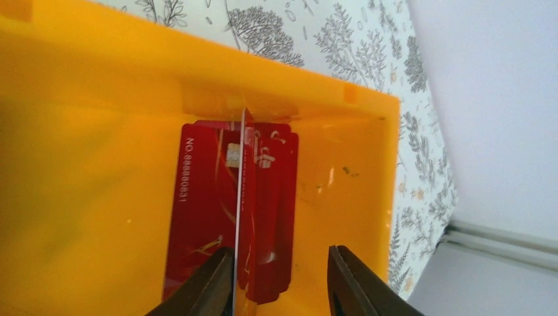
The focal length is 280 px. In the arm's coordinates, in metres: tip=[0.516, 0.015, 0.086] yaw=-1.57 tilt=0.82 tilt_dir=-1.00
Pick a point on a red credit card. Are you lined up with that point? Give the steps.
Red credit card: at (206, 187)
Going straight down, the gripper lands at: (230, 236)
Error right in the picture ~ -0.008 m
Error up in the picture ~ 0.022 m
Picture right, in the arm's axes = (cos(yaw), sin(yaw)) = (cos(-1.57), sin(-1.57)) = (0.001, -1.000)
Picture up, in the arm's axes = (-sin(yaw), cos(yaw)) = (1.000, 0.001)
Move = error right * picture right + error up * picture up = -0.008 * (0.001, -1.000) + 0.022 * (1.000, 0.001) = (0.022, 0.008) m
Target = tip + move = (0.516, 0.015) + (0.022, 0.008) = (0.538, 0.023) m
Distance to move = sqrt(0.022**2 + 0.008**2) = 0.023 m
Lined up (within 0.02 m)? 0.023 >= 0.02, so no
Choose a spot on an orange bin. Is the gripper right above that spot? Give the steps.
Orange bin: at (103, 168)
Going straight down, the gripper lands at: (230, 236)
Error right in the picture ~ -0.043 m
Error up in the picture ~ 0.031 m
Picture right, in the arm's axes = (cos(yaw), sin(yaw)) = (cos(-1.57), sin(-1.57)) = (0.001, -1.000)
Picture up, in the arm's axes = (-sin(yaw), cos(yaw)) = (1.000, 0.001)
Move = error right * picture right + error up * picture up = -0.043 * (0.001, -1.000) + 0.031 * (1.000, 0.001) = (0.031, 0.043) m
Target = tip + move = (0.516, 0.015) + (0.031, 0.043) = (0.547, 0.058) m
Distance to move = sqrt(0.031**2 + 0.043**2) = 0.053 m
Lined up (within 0.02 m)? 0.053 >= 0.02, so no
